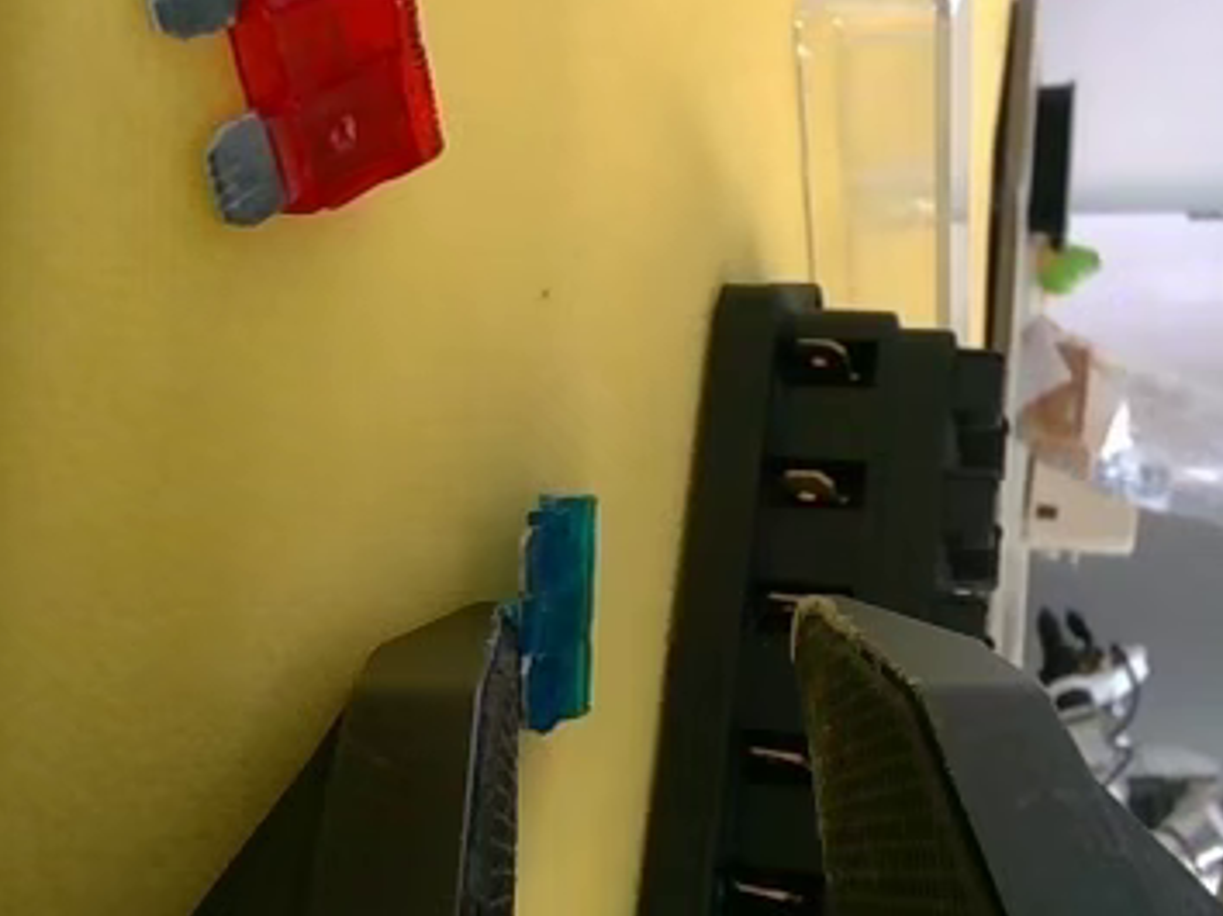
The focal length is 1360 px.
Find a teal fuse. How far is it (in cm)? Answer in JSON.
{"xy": [561, 613], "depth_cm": 11.0}
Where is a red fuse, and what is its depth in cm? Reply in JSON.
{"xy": [316, 22], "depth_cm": 7.6}
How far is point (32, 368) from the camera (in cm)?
6.4
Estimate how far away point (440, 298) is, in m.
0.10
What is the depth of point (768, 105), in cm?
17.6
